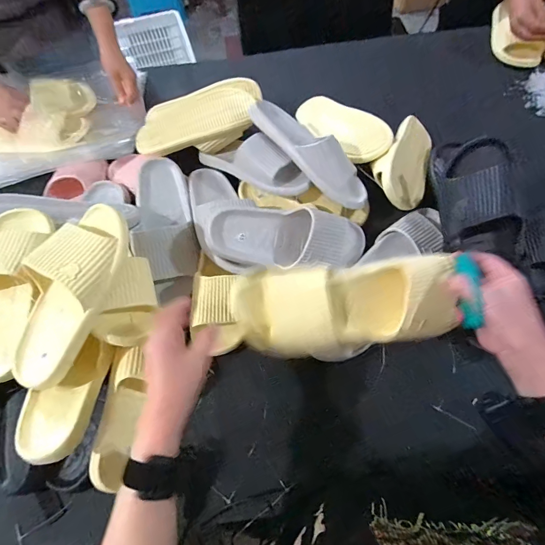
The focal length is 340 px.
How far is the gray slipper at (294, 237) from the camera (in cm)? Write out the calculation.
Opposite edges: (205, 237), (365, 237)
True span across the view ~ 25.8 cm
Span in the image = 365 - 205 = 160 px
Depth = focal length * true span / span in the image = 340 * 25.8 / 160 = 54.8 cm
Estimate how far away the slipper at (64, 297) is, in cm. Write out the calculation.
Opposite edges: (106, 205), (19, 384)
True span across the view ~ 25.7 cm
Span in the image = sqrt((106 - 19)**2 + (384 - 205)**2) = 199 px
Depth = focal length * true span / span in the image = 340 * 25.7 / 199 = 43.9 cm
